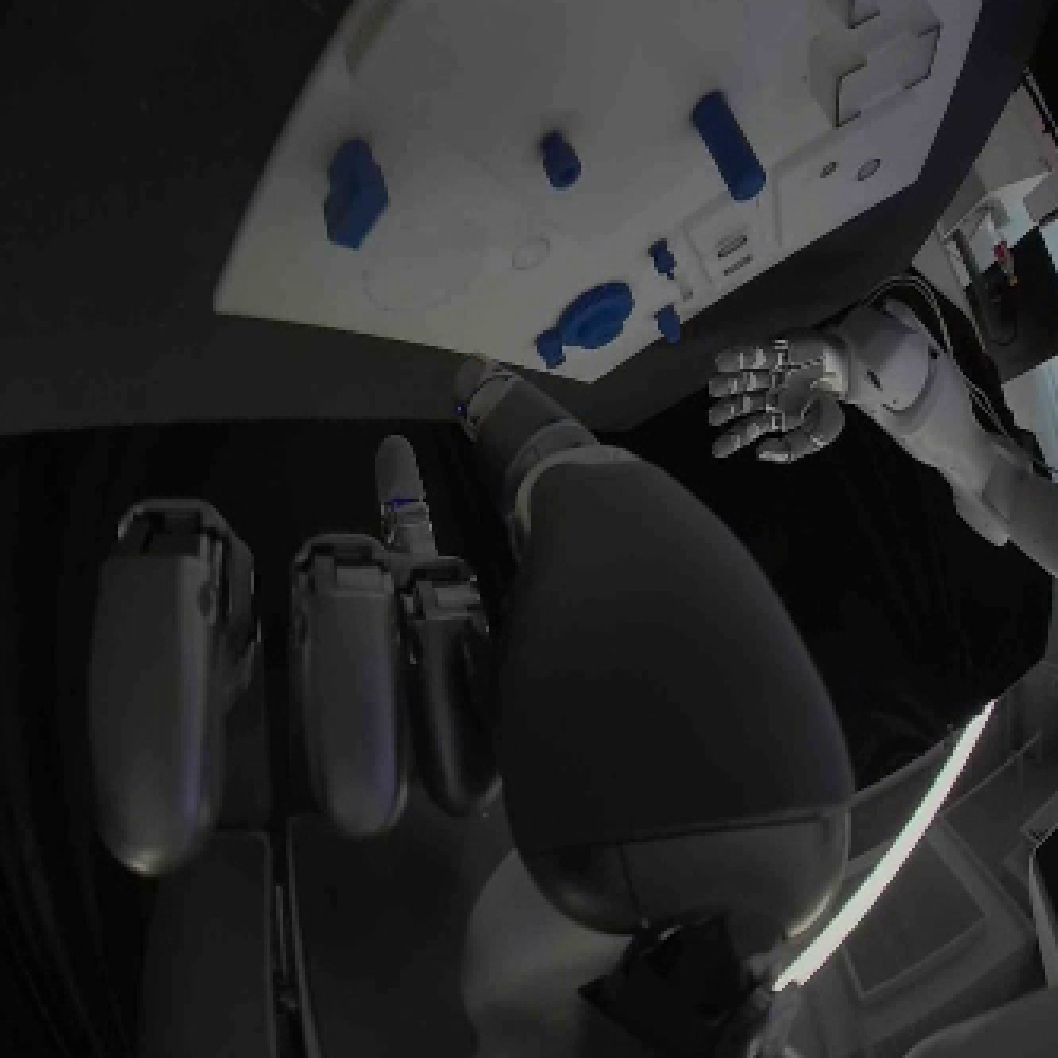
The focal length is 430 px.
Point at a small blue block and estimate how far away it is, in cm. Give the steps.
Pixel: (357, 192)
Opposite edges: (355, 141), (355, 246)
Span in pixels = 246 − 141 = 105 px
Actual span ≈ 3.0 cm
Depth = focal length × actual span ÷ span in pixels = 430 × 3.0 ÷ 105 = 12.3 cm
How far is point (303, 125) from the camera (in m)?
0.111
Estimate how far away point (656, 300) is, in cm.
33.5
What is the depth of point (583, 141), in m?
0.144
